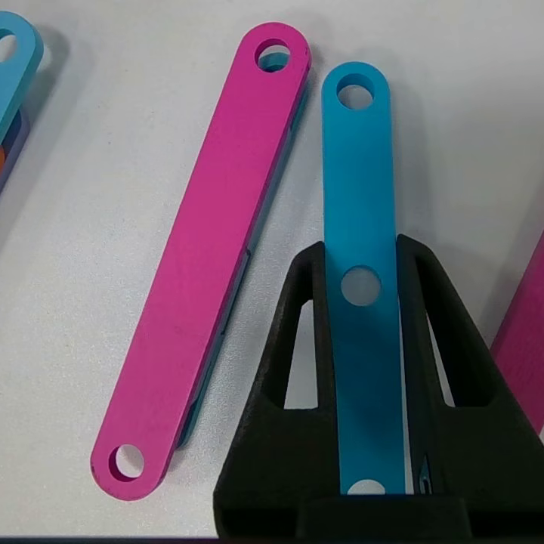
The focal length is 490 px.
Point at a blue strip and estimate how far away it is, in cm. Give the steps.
Location: (359, 174)
Opposite edges: (351, 62), (375, 480)
Span in the image = sqrt((375 - 351)**2 + (480 - 62)**2) = 419 px
Real span ~ 10.9 cm
Depth = focal length * real span / span in the image = 490 * 10.9 / 419 = 12.7 cm
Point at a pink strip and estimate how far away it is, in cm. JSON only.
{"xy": [205, 258], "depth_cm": 12.8}
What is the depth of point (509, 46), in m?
0.137
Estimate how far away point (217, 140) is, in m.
0.130
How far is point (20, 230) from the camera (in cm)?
14.5
